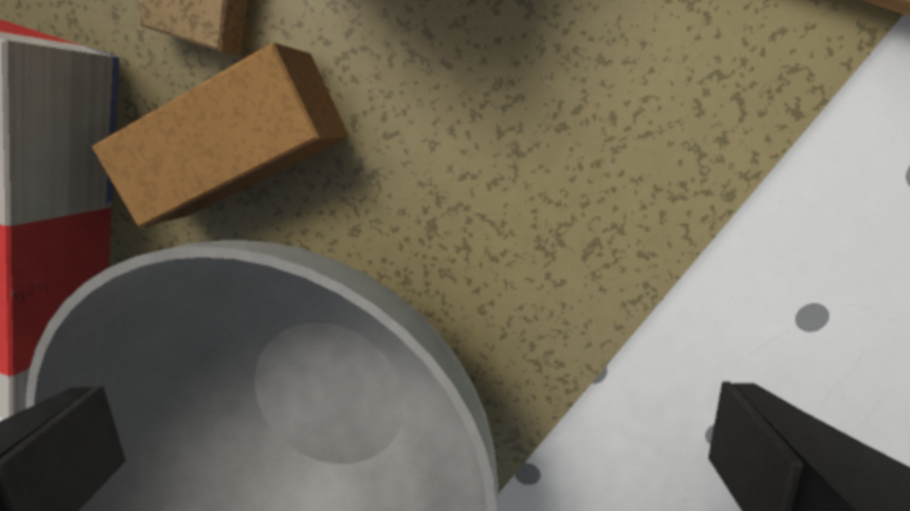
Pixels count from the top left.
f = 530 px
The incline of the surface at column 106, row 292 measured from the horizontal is 84 deg.
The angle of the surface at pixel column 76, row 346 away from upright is 9 deg.
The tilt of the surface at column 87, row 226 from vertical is 0 deg.
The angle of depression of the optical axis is 73 deg.
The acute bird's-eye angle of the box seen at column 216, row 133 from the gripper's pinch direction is 23 deg.
